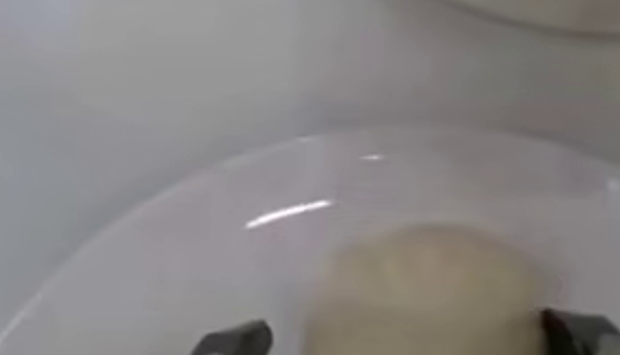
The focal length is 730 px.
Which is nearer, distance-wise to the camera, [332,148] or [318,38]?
[332,148]

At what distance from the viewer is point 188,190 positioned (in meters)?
0.233

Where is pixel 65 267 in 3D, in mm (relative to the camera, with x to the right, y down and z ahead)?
(-74, 28, 229)

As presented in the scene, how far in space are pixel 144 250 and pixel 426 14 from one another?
13.3cm

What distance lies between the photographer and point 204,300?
0.235 m

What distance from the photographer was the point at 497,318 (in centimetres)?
22.0

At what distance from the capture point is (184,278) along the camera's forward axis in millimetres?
234

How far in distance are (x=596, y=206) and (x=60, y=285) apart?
6.80 inches

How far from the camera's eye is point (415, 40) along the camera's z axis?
268 millimetres

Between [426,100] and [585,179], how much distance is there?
0.063 meters

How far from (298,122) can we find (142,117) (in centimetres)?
5.6

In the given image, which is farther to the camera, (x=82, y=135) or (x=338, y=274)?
(x=82, y=135)

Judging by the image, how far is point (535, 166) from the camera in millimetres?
236

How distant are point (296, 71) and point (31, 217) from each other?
0.105 m

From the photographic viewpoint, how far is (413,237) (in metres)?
0.237

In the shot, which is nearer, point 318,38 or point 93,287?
point 93,287

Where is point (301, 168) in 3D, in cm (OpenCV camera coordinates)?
(-0.2, -0.3, 23.6)

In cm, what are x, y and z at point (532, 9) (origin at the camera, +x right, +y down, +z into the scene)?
(7.7, -5.8, 24.4)

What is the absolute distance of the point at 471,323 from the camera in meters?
0.220

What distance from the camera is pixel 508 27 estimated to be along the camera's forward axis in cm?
26.8

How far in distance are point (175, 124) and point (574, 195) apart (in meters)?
0.141
